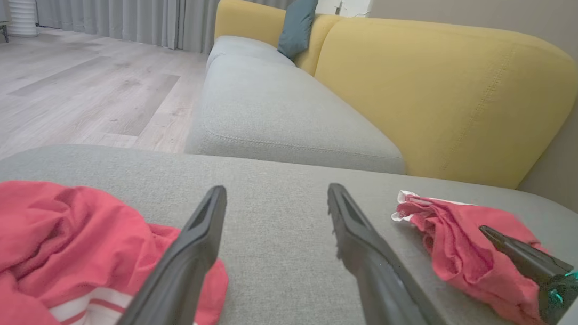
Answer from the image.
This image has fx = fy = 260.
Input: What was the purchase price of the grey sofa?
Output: The photo cannot show this.
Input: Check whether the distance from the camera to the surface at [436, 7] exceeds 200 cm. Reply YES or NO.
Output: NO
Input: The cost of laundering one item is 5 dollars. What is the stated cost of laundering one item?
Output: The stated cost is 5 dollars.
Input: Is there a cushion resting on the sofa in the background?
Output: Yes, there is.
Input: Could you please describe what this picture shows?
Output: The picture shows red fabric items lying on a grey sofa with yellow backrests, with two dark gripper fingers in the foreground.
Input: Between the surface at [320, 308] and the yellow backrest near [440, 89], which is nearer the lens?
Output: surface at [320, 308]
